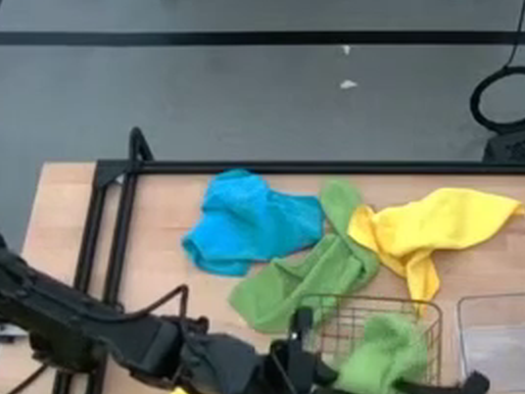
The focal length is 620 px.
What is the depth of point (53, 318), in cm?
66.1
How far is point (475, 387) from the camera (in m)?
0.673
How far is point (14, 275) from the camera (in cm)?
65.4
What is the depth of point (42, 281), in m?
0.663
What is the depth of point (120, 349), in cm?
67.5
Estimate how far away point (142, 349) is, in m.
0.682
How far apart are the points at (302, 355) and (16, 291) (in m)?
0.307
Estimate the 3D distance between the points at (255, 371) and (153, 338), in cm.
11.8
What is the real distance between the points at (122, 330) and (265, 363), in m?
0.160
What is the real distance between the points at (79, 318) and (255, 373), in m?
0.199
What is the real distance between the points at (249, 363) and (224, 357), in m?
0.084
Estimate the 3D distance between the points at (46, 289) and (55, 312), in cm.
2.7
